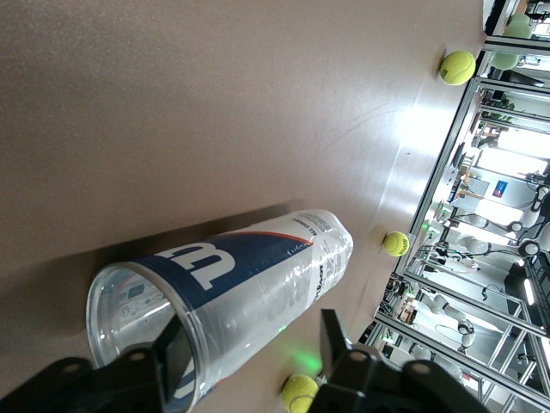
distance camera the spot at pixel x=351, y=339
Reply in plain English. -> Maybe 115.3 cm.
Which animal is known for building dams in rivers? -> The beaver
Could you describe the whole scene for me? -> A clear plastic tube with a blue and white label lies on its side on a smooth brownish surface, with dark gripper fingers at the edge of the view. Yellow-green tennis balls are scattered on the surface. Beyond a metal-framed edge there is a bright room with what look like white robot arms.
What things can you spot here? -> I can see a clear tube with a blue label, tennis balls, black gripper fingers, metal framing and white robot arms.
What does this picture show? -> It shows a gripper's view of a clear labelled tube and some tennis balls on a flat surface, with a lab-like room in the background.
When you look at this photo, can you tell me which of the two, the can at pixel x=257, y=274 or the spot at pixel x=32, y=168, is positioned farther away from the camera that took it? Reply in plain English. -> The more distant is the can at pixel x=257, y=274.
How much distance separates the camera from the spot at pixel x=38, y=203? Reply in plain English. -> I'd estimate 12.7 cm.
